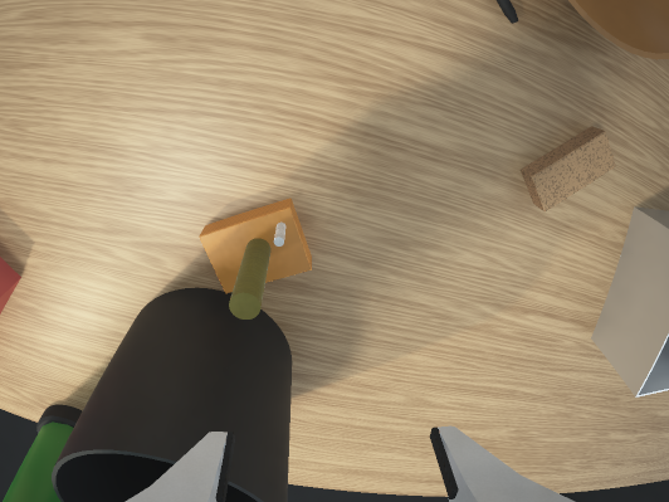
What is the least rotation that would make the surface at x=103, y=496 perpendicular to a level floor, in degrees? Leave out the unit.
0
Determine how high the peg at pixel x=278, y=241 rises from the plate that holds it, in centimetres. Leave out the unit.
2.3
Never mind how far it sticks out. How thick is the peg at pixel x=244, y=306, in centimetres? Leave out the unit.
1.6
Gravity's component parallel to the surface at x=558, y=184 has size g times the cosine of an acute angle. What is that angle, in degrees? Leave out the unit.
90
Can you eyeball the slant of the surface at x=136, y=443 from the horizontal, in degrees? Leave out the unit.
90
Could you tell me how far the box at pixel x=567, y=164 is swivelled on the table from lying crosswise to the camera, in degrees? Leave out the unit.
32
